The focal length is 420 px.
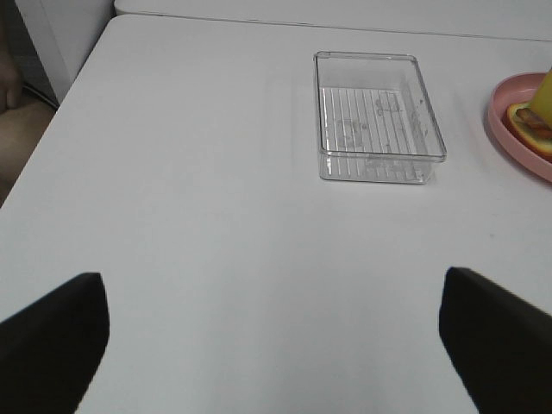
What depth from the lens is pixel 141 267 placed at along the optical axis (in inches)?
15.56

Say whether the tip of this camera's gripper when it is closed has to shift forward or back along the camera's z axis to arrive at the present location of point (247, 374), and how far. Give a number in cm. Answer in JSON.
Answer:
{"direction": "forward", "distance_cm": 21.7}

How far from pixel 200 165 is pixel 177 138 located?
53 mm

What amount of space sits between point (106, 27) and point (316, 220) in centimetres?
46.6

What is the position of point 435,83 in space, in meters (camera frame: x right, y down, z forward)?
(0.230, -0.149, 0.610)

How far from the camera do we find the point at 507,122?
0.54 m

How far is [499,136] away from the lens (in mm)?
516

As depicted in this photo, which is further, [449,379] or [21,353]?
[449,379]

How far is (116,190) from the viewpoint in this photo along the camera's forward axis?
0.45 meters

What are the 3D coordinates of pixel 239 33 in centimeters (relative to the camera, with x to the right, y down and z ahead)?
(-5.5, -24.3, 66.9)

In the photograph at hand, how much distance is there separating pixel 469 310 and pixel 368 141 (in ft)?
1.42

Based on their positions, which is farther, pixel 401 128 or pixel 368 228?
pixel 401 128

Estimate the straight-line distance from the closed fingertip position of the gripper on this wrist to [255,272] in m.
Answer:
0.28

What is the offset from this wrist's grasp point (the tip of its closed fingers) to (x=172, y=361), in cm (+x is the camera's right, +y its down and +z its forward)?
(-8.1, 10.7, 22.1)

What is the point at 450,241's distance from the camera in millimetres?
435

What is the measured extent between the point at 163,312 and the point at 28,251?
146mm

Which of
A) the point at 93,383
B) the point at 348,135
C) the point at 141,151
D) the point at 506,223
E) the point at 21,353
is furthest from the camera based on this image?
the point at 348,135

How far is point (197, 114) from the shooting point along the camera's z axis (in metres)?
0.54

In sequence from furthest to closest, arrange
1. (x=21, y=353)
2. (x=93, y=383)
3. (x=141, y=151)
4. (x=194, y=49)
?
(x=194, y=49)
(x=141, y=151)
(x=93, y=383)
(x=21, y=353)

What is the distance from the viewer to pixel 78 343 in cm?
10.3

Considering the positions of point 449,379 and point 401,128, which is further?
point 401,128

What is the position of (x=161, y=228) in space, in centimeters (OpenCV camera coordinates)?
(-11.2, 4.1, 42.5)

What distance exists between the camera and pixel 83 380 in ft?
0.35

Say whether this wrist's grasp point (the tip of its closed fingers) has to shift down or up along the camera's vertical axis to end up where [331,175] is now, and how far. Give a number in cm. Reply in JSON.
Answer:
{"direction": "up", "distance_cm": 4.6}

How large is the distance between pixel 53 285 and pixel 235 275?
0.522ft

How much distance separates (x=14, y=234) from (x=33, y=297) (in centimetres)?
7.7

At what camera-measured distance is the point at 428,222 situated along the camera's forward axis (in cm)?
44.9
